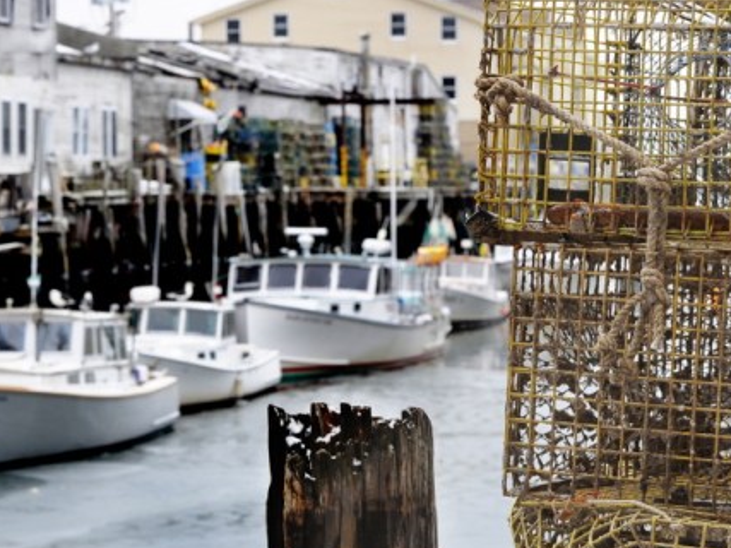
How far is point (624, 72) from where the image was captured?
4.51 meters

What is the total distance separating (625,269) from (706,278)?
217mm

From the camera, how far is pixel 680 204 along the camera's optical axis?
14.6 feet

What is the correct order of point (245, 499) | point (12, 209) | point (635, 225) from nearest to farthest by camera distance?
point (635, 225), point (245, 499), point (12, 209)

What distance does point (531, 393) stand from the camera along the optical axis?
451cm

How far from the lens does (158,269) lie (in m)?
43.2

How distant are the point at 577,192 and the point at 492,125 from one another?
0.88 feet

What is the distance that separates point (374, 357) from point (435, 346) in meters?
3.14

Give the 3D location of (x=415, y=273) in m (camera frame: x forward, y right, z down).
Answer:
(42.56, 1.12, -0.02)

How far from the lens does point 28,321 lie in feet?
90.8

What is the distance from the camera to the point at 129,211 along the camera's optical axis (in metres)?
41.6

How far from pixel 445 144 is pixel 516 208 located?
5935 cm

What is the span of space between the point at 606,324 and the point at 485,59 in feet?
2.37

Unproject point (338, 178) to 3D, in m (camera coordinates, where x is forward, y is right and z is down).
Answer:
(54.24, -0.78, -2.73)

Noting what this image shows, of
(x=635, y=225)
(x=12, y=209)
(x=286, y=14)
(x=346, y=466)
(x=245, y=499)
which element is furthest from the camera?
(x=286, y=14)

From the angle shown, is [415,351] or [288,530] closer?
[288,530]

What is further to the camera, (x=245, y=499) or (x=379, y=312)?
(x=379, y=312)

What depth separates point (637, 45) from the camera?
177 inches

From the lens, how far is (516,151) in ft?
15.2

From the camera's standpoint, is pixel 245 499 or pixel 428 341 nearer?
pixel 245 499

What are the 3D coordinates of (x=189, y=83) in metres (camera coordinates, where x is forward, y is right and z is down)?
(46.71, -4.32, -4.69)

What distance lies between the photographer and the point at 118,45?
46.5m

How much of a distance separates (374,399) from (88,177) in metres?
9.74
